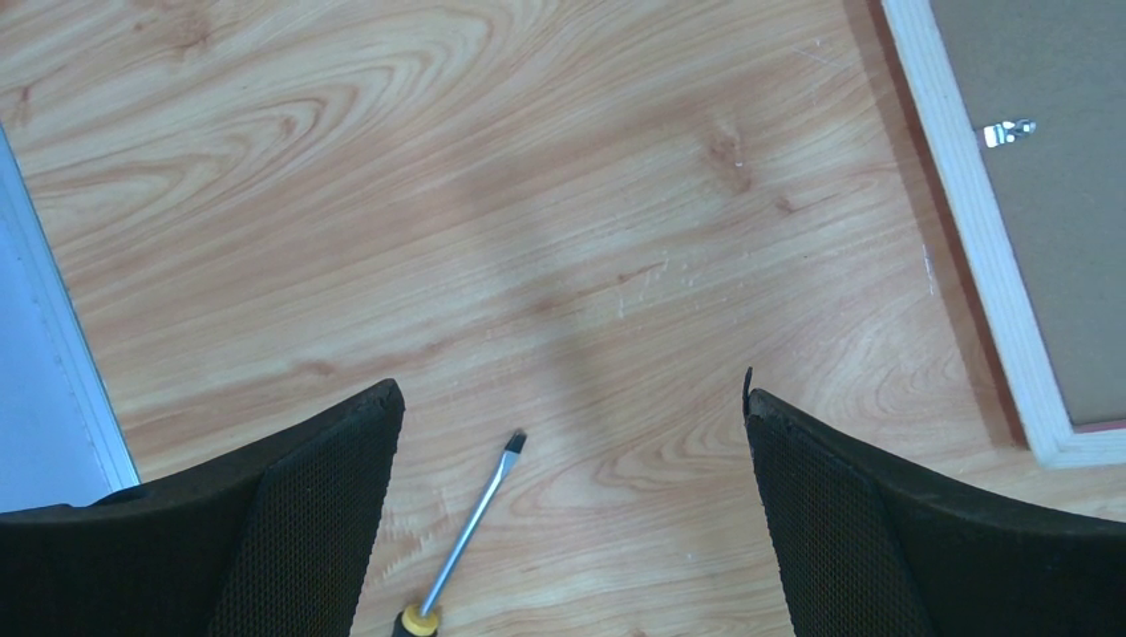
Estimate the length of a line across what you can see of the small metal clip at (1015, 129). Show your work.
Physical size ≈ 2.1 cm
Edges: (984, 137), (1036, 124)
Size in pixels = √((1036 - 984)² + (137 - 124)²) = 54 px
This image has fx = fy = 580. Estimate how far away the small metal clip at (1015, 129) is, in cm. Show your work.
Depth = focal length · physical size / size in pixels = 580 · 2.1 / 54 = 22.6 cm
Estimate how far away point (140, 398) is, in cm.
28.4
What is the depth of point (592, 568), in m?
0.267
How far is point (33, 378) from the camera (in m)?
0.291
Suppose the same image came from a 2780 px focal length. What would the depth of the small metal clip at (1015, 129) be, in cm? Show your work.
Depth = focal length · physical size / size in pixels = 2780 · 2.1 / 54 = 108.1 cm
